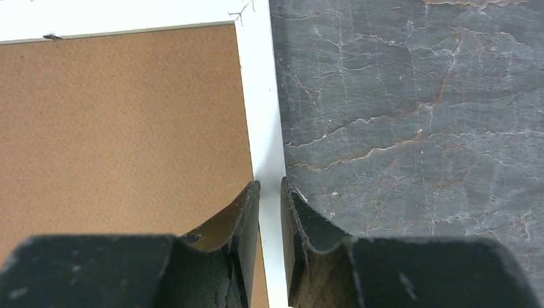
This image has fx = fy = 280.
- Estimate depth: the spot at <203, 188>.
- 15.9 cm
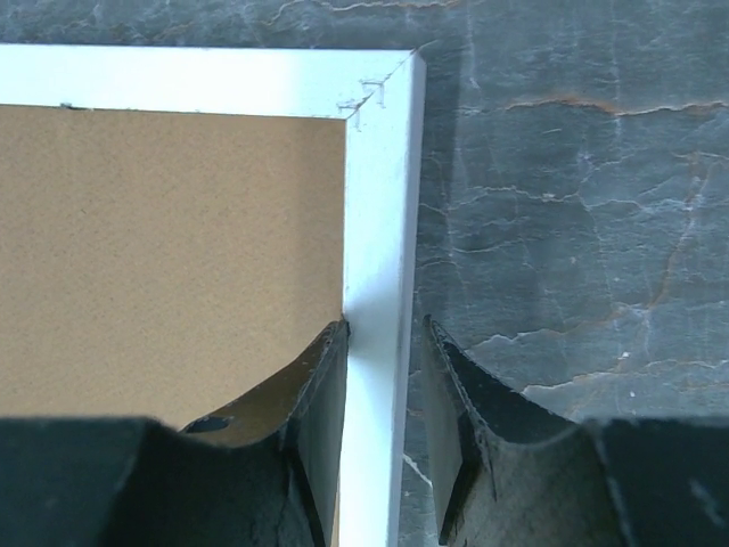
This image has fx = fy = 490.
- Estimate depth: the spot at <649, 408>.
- 16.0 cm
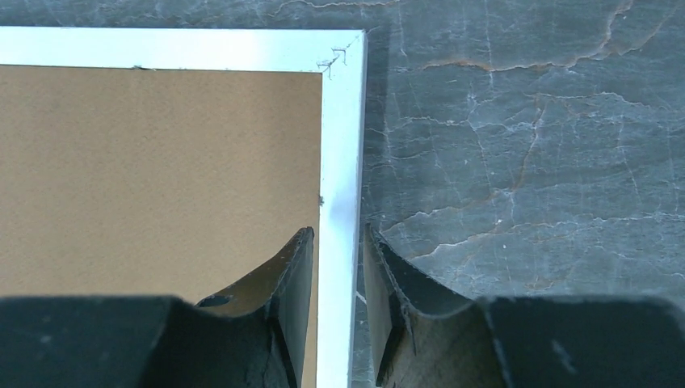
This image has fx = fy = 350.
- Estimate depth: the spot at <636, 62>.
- 15.8 cm
